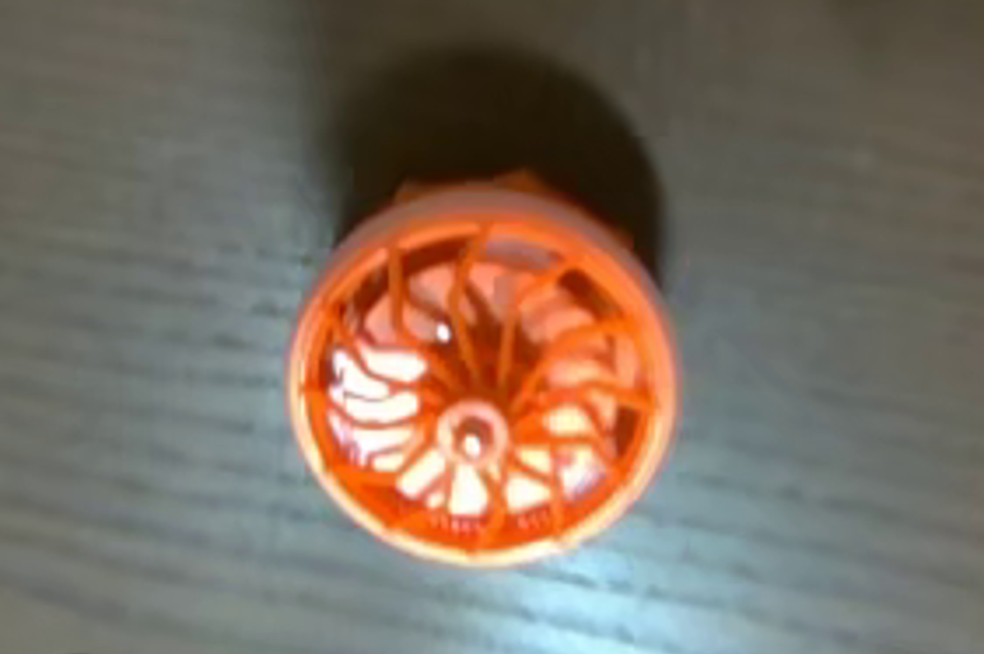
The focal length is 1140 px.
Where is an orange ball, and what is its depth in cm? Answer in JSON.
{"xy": [481, 372], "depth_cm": 14.3}
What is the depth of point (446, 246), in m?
0.140
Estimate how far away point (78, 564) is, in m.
0.181
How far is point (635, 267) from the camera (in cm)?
14.3
